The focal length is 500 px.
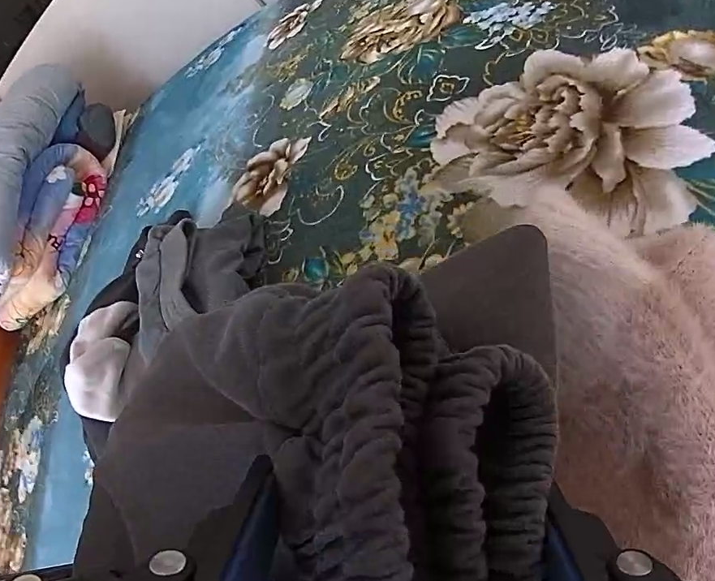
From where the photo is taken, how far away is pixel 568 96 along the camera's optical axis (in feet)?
1.404

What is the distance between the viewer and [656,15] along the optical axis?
0.404 m

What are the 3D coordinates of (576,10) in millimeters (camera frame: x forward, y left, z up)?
(483, -250, 342)

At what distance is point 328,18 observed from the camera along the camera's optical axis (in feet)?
3.001

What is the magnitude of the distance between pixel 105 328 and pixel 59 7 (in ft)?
5.069

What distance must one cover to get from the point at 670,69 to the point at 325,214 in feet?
1.327

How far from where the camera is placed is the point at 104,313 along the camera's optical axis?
0.630 meters

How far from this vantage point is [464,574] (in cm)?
8.2

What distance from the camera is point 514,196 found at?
414 mm

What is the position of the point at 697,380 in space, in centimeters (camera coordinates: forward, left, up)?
(12.9, -10.7, -2.6)

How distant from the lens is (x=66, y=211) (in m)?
1.219

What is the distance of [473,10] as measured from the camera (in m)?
0.607

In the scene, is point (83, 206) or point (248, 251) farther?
point (83, 206)

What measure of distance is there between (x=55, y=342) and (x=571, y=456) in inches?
48.91

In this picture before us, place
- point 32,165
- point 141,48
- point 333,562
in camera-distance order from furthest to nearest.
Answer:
point 141,48 > point 32,165 > point 333,562

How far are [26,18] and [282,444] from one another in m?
2.101

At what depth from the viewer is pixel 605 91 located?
403 millimetres

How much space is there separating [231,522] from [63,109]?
1.594 metres

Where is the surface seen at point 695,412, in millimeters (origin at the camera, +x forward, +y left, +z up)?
(124, -104, -36)

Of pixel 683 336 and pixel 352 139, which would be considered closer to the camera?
pixel 683 336

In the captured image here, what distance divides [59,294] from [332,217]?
0.996m

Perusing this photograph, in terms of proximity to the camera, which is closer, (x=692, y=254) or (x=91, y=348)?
(x=692, y=254)

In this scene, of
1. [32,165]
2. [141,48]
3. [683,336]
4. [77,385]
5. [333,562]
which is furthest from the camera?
[141,48]
